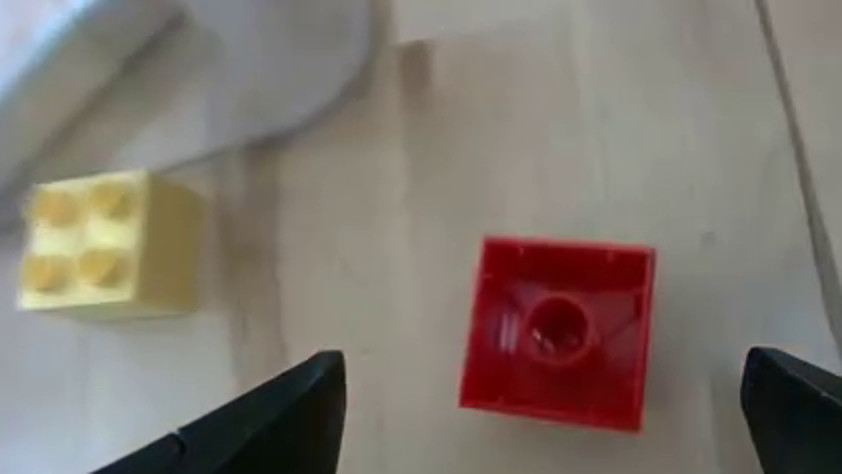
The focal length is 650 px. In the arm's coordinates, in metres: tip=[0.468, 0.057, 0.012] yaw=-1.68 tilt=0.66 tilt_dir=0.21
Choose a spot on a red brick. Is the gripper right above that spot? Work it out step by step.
Red brick: pixel (559, 331)
Where the gripper would land: (554, 378)
Gap right in the image ~ 0.001 m
Gap up in the image ~ 0.008 m
Image right, in the arm's axes = (cos(yaw), sin(yaw)) = (cos(-1.68), sin(-1.68)) = (-0.109, -0.994)
Image up, in the arm's axes = (-sin(yaw), cos(yaw)) = (0.994, -0.109)
Move = gap right * image right + gap up * image up = 0.001 * (-0.109, -0.994) + 0.008 * (0.994, -0.109) = (0.008, -0.002) m
Goal = tip + move = (0.468, 0.057) + (0.008, -0.002) = (0.476, 0.055) m
Distance to move = sqrt(0.008**2 + (-0.002)**2) = 0.008 m
Lined up (within 0.02 m)? 0.008 < 0.02, so yes
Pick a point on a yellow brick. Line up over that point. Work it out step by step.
Yellow brick: pixel (113, 245)
Where the gripper would land: (554, 378)
Gap right in the image ~ -0.100 m
Gap up in the image ~ 0.032 m
Image right, in the arm's axes = (cos(yaw), sin(yaw)) = (cos(-1.68), sin(-1.68)) = (-0.109, -0.994)
Image up, in the arm's axes = (-sin(yaw), cos(yaw)) = (0.994, -0.109)
Move = gap right * image right + gap up * image up = -0.100 * (-0.109, -0.994) + 0.032 * (0.994, -0.109) = (0.043, 0.096) m
Goal = tip + move = (0.468, 0.057) + (0.043, 0.096) = (0.511, 0.153) m
Distance to move = sqrt(0.043**2 + 0.096**2) = 0.105 m
Already lined up (within 0.02 m)? 0.105 >= 0.02, so no
